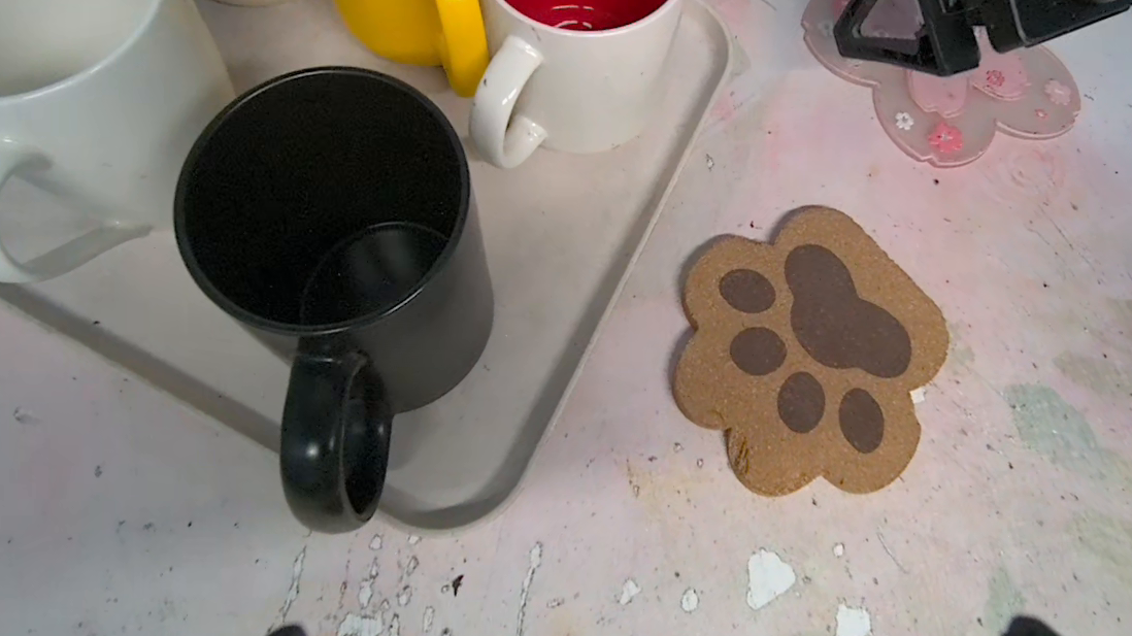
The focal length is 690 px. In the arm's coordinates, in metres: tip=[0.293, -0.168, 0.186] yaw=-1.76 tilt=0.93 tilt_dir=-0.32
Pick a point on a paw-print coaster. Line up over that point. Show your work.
Paw-print coaster: at (814, 347)
Going straight down, the gripper lands at: (573, 606)
Error right in the image: about 0.100 m
Error up in the image: about 0.094 m
Image right, in the arm's axes = (cos(yaw), sin(yaw)) = (cos(-1.76), sin(-1.76)) = (-0.188, -0.982)
Image up, in the arm's axes = (-sin(yaw), cos(yaw)) = (0.982, -0.188)
Move = error right * image right + error up * image up = 0.100 * (-0.188, -0.982) + 0.094 * (0.982, -0.188) = (0.074, -0.116) m
Target = tip + move = (0.293, -0.168) + (0.074, -0.116) = (0.367, -0.284) m
Distance to move = sqrt(0.074^2 + (-0.116)^2) = 0.138 m
Lined up already (within 0.02 m)? 0.138 >= 0.02, so no
